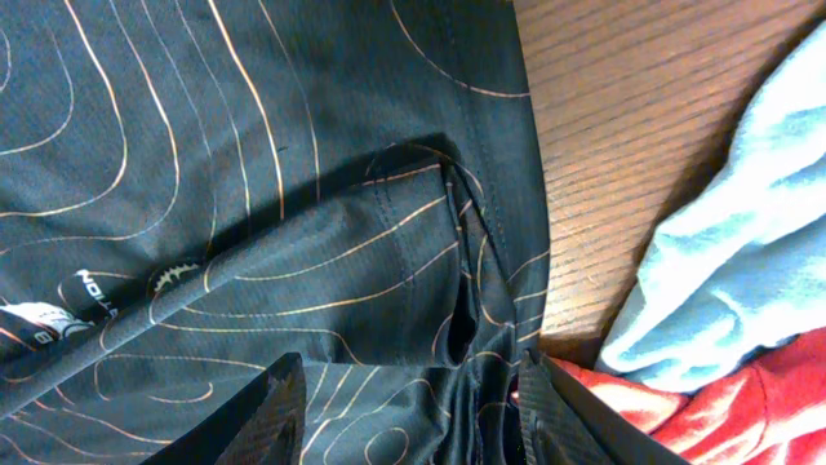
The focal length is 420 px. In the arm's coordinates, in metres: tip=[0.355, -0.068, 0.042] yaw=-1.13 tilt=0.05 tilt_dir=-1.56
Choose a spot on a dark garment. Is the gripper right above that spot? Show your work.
Dark garment: pixel (274, 193)
Going straight down, the gripper lands at: (403, 273)
Offset right in the picture ≈ -0.040 m
Offset up in the picture ≈ 0.026 m
Picture right, in the arm's axes = (cos(yaw), sin(yaw)) = (cos(-1.13), sin(-1.13)) = (0.427, -0.904)
Picture up, in the arm's axes = (-sin(yaw), cos(yaw)) = (0.904, 0.427)
Move = offset right · picture right + offset up · picture up = -0.040 · (0.427, -0.904) + 0.026 · (0.904, 0.427) = (0.006, 0.047) m
Target = tip + move = (0.355, -0.068) + (0.006, 0.047) = (0.361, -0.021) m
Distance to move = √(0.006² + 0.047²) = 0.047 m
Lined up (within 0.02 m)? 0.047 ≥ 0.02, so no
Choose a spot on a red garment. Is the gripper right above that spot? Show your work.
Red garment: pixel (753, 420)
Going straight down, the gripper lands at: (403, 273)
Offset right in the picture ≈ 0.122 m
Offset up in the picture ≈ -0.051 m
Picture right, in the arm's axes = (cos(yaw), sin(yaw)) = (cos(-1.13), sin(-1.13)) = (0.427, -0.904)
Picture up, in the arm's axes = (-sin(yaw), cos(yaw)) = (0.904, 0.427)
Move = offset right · picture right + offset up · picture up = 0.122 · (0.427, -0.904) + (-0.051) · (0.904, 0.427) = (0.006, -0.132) m
Target = tip + move = (0.355, -0.068) + (0.006, -0.132) = (0.361, -0.200) m
Distance to move = √(0.006² + (-0.132)²) = 0.132 m
Lined up (within 0.02 m)? 0.132 ≥ 0.02, so no
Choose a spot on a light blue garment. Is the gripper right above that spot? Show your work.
Light blue garment: pixel (729, 291)
Going straight down, the gripper lands at: (403, 273)
Offset right in the picture ≈ 0.106 m
Offset up in the picture ≈ -0.005 m
Picture right, in the arm's axes = (cos(yaw), sin(yaw)) = (cos(-1.13), sin(-1.13)) = (0.427, -0.904)
Picture up, in the arm's axes = (-sin(yaw), cos(yaw)) = (0.904, 0.427)
Move = offset right · picture right + offset up · picture up = 0.106 · (0.427, -0.904) + (-0.005) · (0.904, 0.427) = (0.041, -0.098) m
Target = tip + move = (0.355, -0.068) + (0.041, -0.098) = (0.396, -0.166) m
Distance to move = √(0.041² + (-0.098)²) = 0.106 m
Lined up (within 0.02 m)? 0.106 ≥ 0.02, so no
